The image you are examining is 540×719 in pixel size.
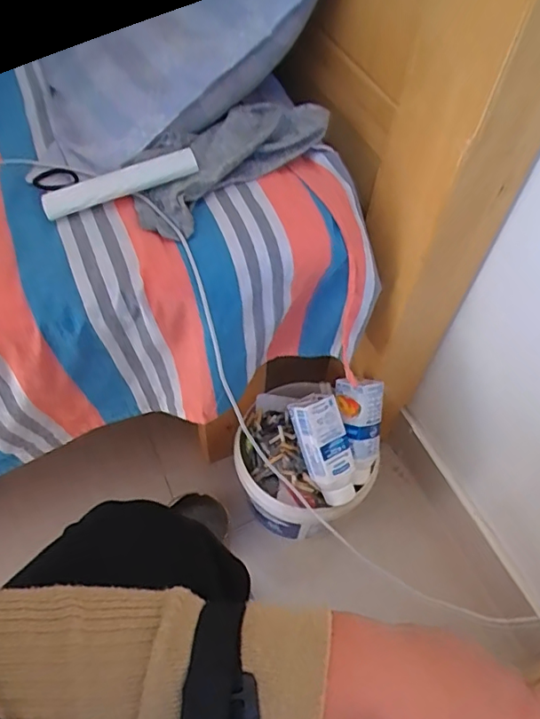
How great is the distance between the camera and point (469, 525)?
776 millimetres

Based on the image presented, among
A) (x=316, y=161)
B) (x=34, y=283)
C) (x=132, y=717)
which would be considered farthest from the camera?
(x=316, y=161)

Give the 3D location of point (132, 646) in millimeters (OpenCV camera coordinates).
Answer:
(-67, 140, 270)

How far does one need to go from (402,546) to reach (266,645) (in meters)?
0.63

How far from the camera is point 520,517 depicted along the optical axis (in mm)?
691

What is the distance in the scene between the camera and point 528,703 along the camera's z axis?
11.37 inches

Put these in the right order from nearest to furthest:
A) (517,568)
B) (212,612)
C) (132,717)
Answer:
(132,717), (212,612), (517,568)

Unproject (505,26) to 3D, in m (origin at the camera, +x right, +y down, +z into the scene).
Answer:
(0.155, -0.220, 0.365)

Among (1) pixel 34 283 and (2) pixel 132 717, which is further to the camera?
(1) pixel 34 283

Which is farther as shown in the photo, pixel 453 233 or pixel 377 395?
pixel 377 395

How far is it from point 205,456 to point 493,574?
45.2 cm

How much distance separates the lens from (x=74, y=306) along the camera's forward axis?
48.5 centimetres

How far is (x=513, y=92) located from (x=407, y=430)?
0.57m

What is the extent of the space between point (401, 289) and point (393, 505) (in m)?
0.43

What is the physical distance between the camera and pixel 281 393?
79.6cm

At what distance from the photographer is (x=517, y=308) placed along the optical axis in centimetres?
64.3

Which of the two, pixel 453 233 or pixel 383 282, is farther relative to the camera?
pixel 383 282

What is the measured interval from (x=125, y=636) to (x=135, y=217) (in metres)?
0.38

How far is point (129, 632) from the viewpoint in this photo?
275 mm

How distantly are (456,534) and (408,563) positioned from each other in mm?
85

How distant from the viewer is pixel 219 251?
0.53 meters

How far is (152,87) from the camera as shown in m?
0.54

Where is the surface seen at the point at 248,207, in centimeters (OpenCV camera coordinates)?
(-2.2, -15.3, 55.8)
